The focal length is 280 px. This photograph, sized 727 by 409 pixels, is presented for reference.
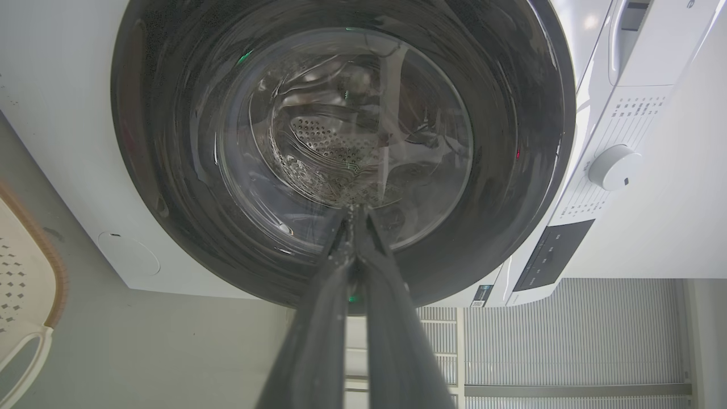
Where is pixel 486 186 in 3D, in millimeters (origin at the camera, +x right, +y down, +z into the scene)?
(146, -10, 327)

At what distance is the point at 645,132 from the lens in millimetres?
325

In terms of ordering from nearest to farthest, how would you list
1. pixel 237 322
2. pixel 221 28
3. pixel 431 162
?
pixel 221 28, pixel 431 162, pixel 237 322

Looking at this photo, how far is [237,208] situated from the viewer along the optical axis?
376 mm

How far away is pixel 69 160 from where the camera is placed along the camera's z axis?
373 millimetres

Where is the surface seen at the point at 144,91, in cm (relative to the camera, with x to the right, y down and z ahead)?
(-22.4, -10.7, 27.7)

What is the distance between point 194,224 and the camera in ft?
1.195

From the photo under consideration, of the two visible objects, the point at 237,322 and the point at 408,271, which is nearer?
the point at 408,271

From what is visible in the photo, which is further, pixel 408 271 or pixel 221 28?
pixel 408 271

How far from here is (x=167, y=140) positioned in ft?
1.008

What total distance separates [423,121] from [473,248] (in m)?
0.176

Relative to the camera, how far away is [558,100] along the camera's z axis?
25.6cm

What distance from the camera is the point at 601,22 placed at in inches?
10.01

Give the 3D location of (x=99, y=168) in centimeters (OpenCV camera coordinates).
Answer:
(-36.9, -3.8, 37.6)

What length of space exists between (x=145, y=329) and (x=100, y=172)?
1.392 feet

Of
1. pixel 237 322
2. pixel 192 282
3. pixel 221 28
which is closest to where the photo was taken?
pixel 221 28

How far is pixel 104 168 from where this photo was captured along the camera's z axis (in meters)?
0.375

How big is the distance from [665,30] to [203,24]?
0.457 m

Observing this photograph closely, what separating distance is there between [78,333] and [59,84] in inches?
16.87

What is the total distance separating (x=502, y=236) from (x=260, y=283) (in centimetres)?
34.1

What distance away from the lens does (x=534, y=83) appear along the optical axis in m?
0.256

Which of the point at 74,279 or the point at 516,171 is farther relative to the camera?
the point at 74,279

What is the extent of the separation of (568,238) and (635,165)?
0.137 metres
